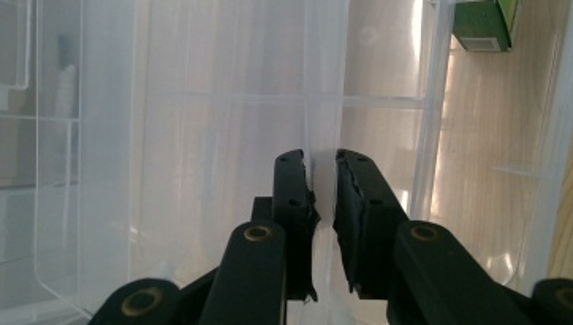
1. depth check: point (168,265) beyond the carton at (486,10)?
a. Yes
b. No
a. Yes
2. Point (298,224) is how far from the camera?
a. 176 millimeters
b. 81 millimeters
b. 81 millimeters
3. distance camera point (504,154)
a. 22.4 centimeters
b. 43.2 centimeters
a. 22.4 centimeters
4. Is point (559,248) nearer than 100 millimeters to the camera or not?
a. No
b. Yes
a. No
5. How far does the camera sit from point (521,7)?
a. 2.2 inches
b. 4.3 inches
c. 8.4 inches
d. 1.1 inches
c. 8.4 inches
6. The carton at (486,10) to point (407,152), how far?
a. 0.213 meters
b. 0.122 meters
b. 0.122 meters
